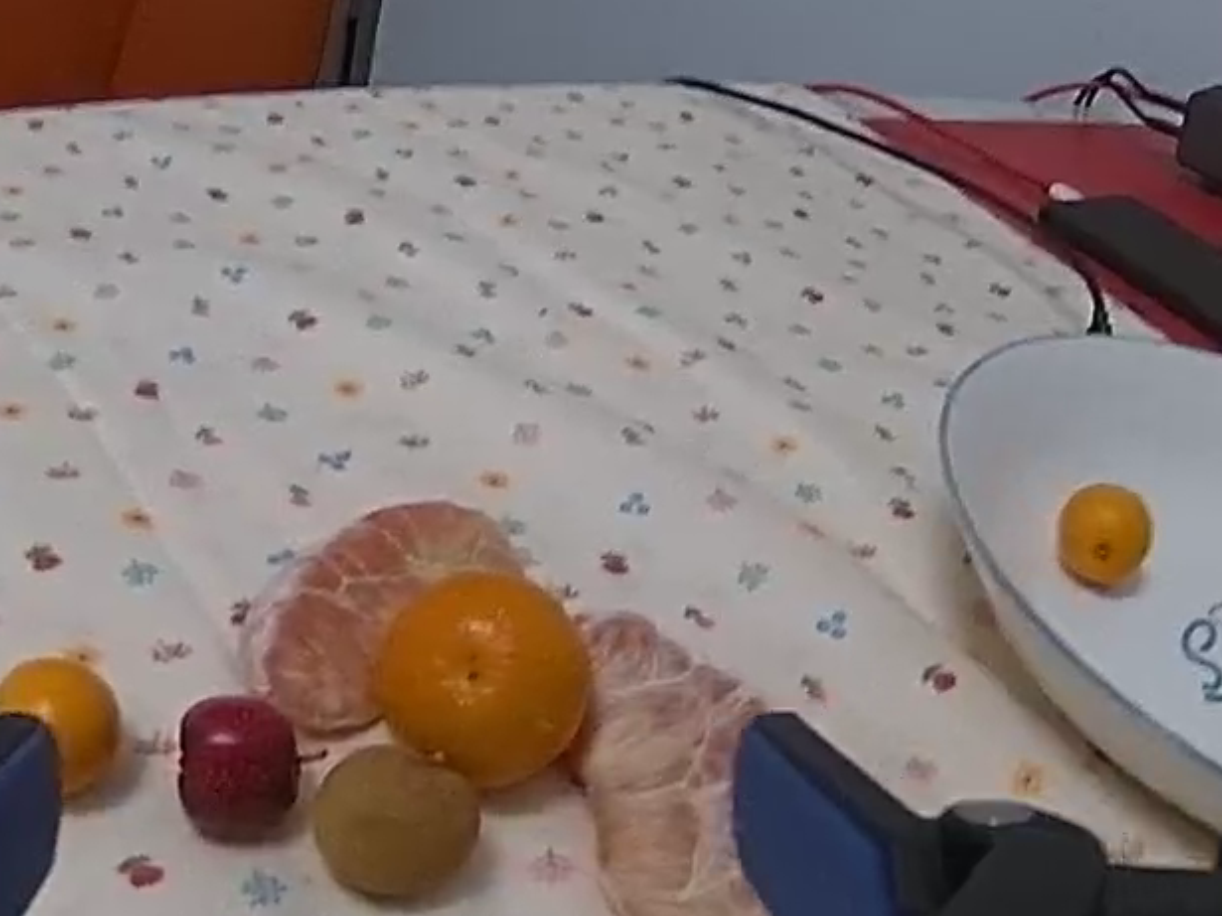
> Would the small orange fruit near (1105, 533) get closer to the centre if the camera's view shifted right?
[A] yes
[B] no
A
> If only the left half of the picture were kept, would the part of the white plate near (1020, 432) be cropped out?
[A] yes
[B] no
A
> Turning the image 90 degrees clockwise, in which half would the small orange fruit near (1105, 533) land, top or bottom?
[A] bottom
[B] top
A
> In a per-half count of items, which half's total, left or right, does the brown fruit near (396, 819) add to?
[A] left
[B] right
A
